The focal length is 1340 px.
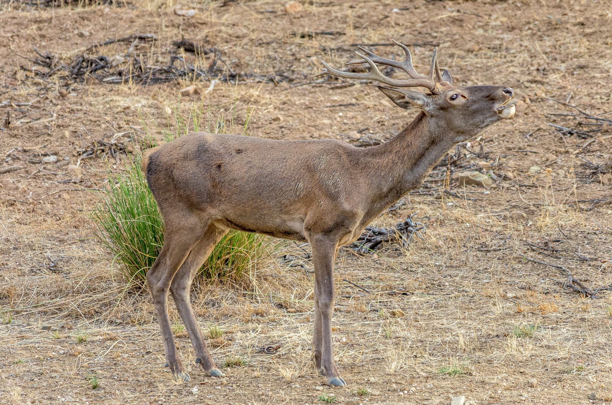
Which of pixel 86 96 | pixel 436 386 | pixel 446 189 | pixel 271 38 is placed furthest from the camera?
pixel 271 38

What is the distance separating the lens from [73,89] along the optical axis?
2319cm

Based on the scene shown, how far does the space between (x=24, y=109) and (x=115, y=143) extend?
299cm

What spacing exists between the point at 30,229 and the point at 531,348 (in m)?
7.78

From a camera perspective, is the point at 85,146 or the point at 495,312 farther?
the point at 85,146

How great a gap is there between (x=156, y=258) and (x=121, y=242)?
128 cm

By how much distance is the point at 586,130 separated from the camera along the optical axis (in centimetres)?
2078

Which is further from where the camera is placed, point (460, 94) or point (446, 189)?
point (446, 189)

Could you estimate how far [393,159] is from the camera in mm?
10766

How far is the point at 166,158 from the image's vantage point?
1080 centimetres

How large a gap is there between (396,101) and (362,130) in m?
10.6

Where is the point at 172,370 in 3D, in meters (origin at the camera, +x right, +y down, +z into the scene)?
(-1.05, 1.33, 10.59)

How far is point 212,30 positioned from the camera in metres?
27.1

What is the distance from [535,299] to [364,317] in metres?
1.76

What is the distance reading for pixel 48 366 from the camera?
429 inches

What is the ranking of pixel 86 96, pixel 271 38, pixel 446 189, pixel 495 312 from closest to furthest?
pixel 495 312 < pixel 446 189 < pixel 86 96 < pixel 271 38

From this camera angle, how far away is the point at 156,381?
34.2ft

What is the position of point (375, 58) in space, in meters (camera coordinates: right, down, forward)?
(0.57, -1.19, 11.06)

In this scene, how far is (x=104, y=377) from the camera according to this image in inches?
416

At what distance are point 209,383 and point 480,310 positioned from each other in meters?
3.73

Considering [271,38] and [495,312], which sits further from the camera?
[271,38]

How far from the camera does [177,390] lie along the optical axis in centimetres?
1012

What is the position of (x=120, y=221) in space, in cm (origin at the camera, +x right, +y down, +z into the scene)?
(-184, 19, 1328)
